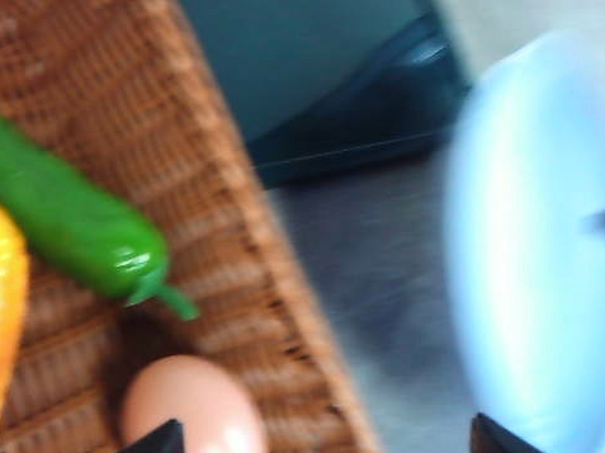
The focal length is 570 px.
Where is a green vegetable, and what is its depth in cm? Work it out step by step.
Pixel: (86, 230)
Opposite edges: (23, 230), (70, 165)
Size in the image = √((70 − 23)² + (230 − 165)²) = 80 px
True size ≈ 2.8 cm
Depth = focal length × true size ÷ size in the image = 570 × 2.8 ÷ 80 = 19.9 cm
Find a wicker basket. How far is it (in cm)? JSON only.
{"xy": [98, 71], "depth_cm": 21.7}
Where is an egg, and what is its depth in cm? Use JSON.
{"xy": [180, 387], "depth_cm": 19.6}
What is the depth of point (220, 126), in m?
0.209
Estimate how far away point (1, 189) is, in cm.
18.1
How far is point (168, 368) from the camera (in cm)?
20.0
